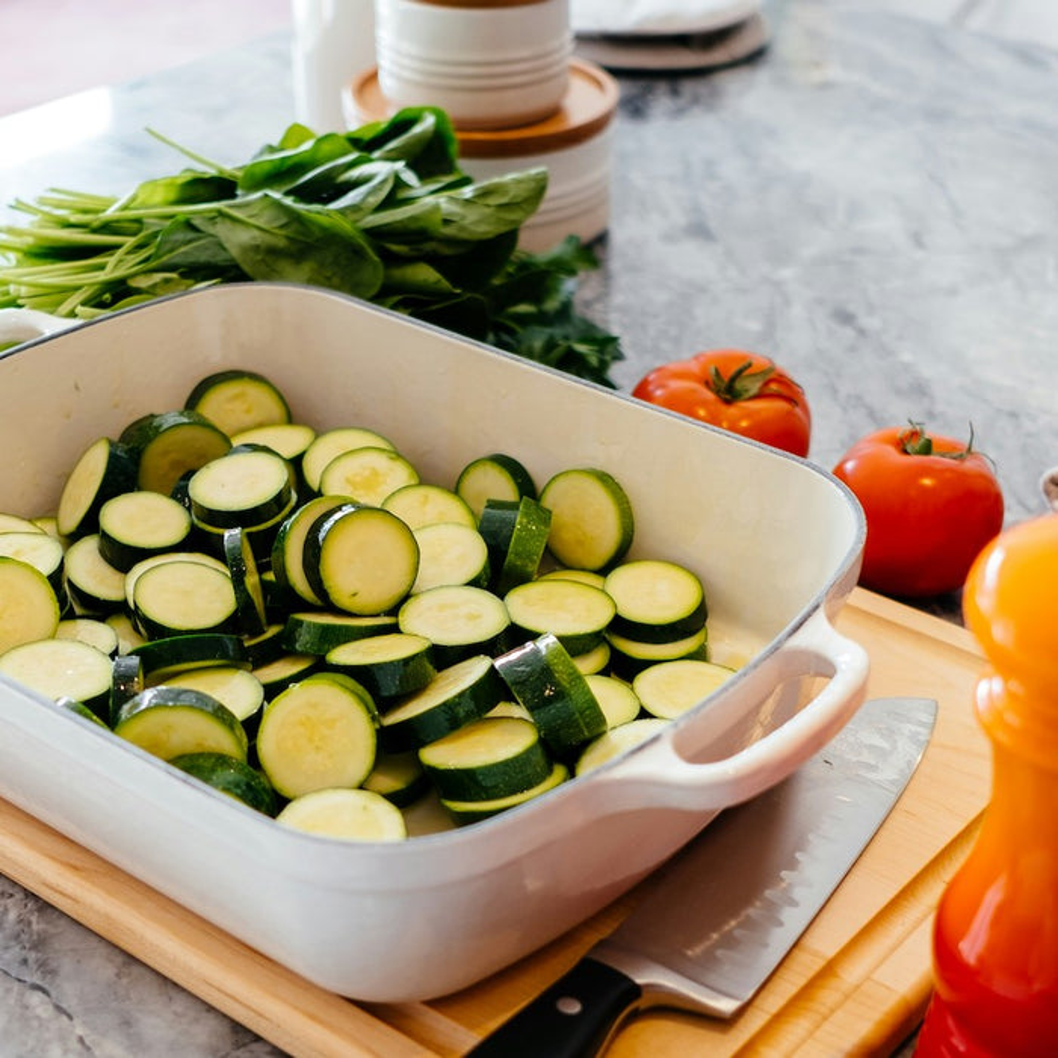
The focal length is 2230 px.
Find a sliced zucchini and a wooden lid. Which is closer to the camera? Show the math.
Sliced zucchini: pixel (180, 724), depth ≈ 77.8 cm
Wooden lid: pixel (520, 141), depth ≈ 119.1 cm
Depths: 77.8 < 119.1
Closer to the camera: sliced zucchini
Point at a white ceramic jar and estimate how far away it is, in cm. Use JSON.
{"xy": [537, 147], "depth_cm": 119.9}
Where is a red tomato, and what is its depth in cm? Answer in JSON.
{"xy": [733, 396], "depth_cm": 104.9}
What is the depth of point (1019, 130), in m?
1.46
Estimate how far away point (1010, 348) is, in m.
1.19
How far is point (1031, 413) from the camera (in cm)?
112.5
